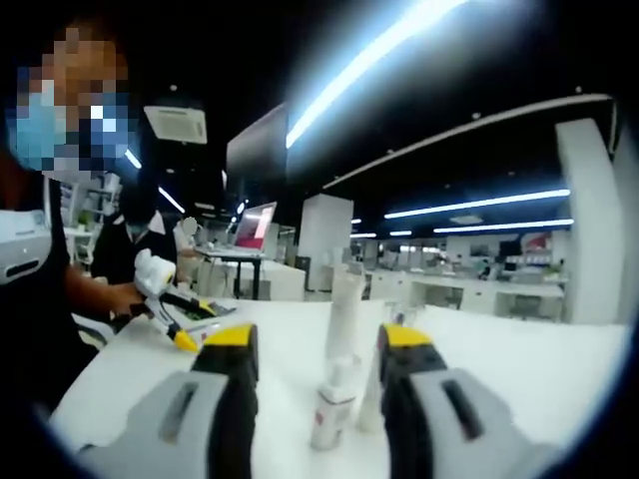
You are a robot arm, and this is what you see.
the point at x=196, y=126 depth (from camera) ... 2.3 m
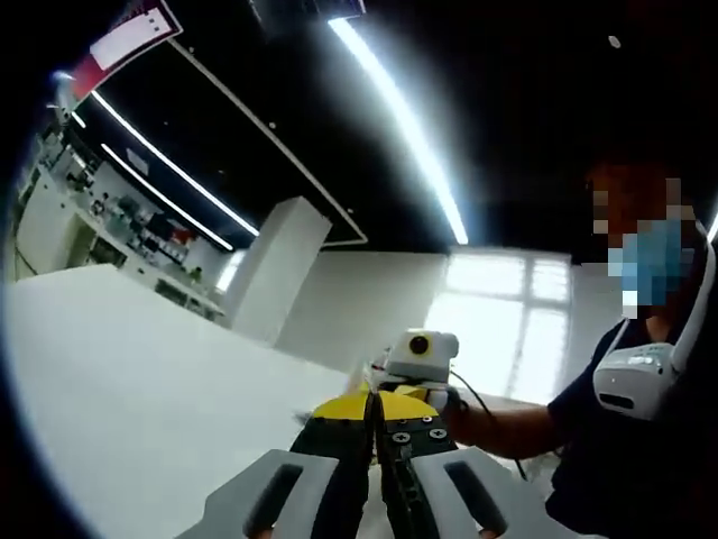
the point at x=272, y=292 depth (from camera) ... 2.8 m
